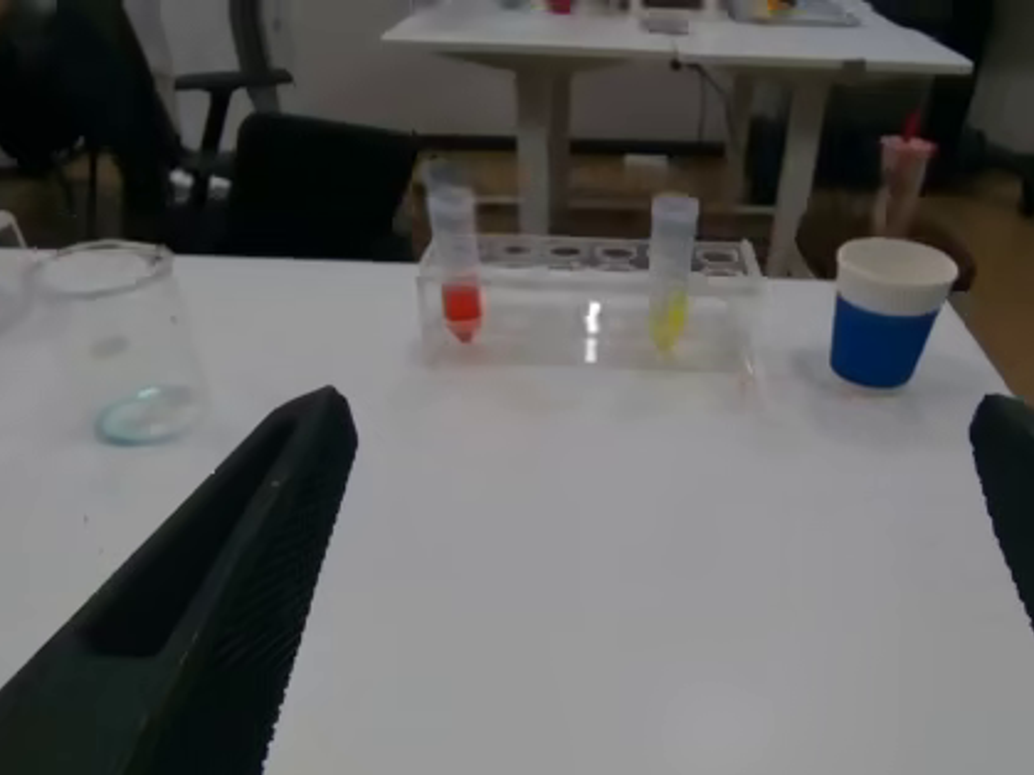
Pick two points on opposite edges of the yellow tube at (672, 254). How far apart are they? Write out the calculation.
Real size ~ 11.1 cm
Opposite edges: (666, 351), (676, 193)
Size in the image = sqrt((676 - 666)**2 + (351 - 193)**2) = 158 px
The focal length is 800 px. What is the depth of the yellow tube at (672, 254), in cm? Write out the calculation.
Distance = focal length * real size / size in the image = 800 * 11.1 / 158 = 56.2 cm
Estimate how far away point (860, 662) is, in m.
0.384
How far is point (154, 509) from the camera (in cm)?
45.4
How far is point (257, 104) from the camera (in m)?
2.077
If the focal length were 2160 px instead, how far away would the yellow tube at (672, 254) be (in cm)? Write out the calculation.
Distance = focal length * real size / size in the image = 2160 * 11.1 / 158 = 151.7 cm
